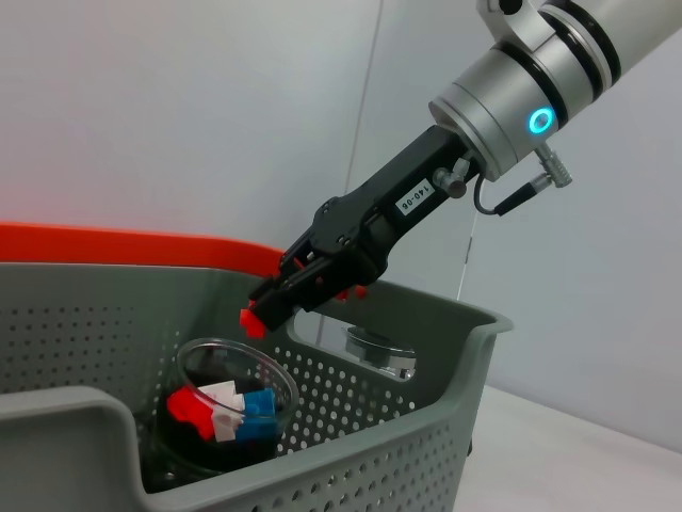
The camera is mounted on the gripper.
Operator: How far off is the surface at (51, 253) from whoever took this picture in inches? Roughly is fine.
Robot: about 16in
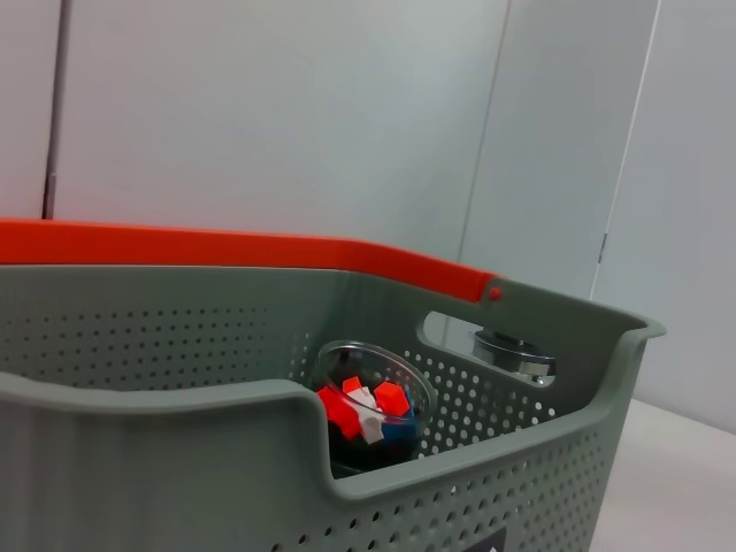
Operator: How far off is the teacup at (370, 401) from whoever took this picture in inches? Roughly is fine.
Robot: about 16in
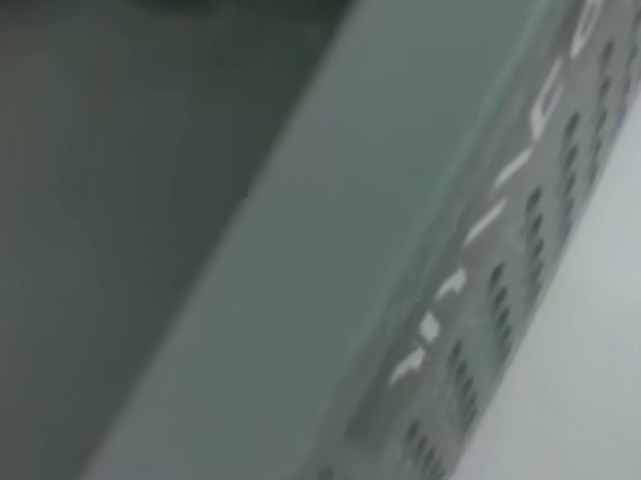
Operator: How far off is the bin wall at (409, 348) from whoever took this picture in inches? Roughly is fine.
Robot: about 5in
